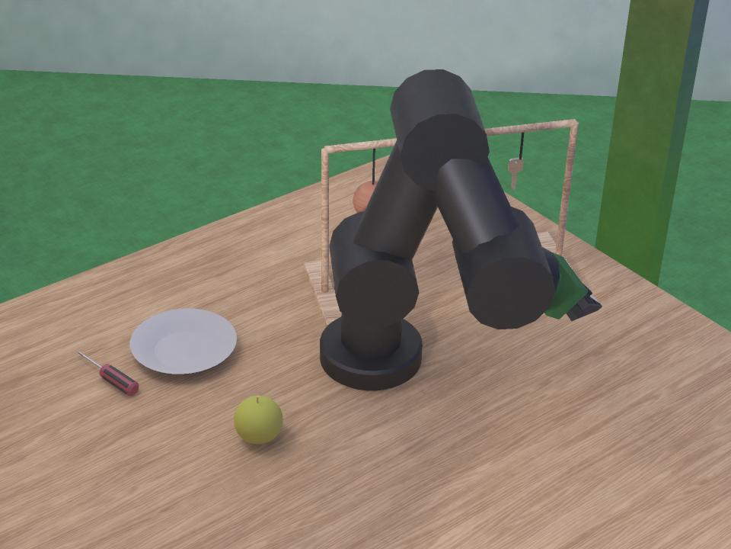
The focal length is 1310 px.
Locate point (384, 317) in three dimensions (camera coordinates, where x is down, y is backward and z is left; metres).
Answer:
(0.057, -1.727, -0.026)

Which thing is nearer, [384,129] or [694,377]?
[694,377]

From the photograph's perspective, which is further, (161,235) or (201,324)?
(161,235)

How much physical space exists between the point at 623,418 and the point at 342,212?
0.627 metres

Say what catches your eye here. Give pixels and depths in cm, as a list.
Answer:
- screwdriver (116, 377): 176.7 cm

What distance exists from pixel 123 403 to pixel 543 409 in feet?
1.843

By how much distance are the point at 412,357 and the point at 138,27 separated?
2839 mm

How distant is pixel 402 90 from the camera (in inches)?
64.97

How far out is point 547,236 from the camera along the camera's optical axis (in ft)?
6.835

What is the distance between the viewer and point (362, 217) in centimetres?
171.4

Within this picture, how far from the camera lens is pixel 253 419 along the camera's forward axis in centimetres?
166.0

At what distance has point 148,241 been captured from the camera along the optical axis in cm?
363.3

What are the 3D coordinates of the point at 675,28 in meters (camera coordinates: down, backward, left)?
(-0.515, -2.755, -0.651)

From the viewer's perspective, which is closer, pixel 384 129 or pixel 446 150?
pixel 446 150

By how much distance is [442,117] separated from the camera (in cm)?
156.2

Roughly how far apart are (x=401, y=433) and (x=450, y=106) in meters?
0.436

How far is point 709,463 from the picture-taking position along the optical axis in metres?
1.681

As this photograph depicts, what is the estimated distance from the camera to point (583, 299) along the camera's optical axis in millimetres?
1727
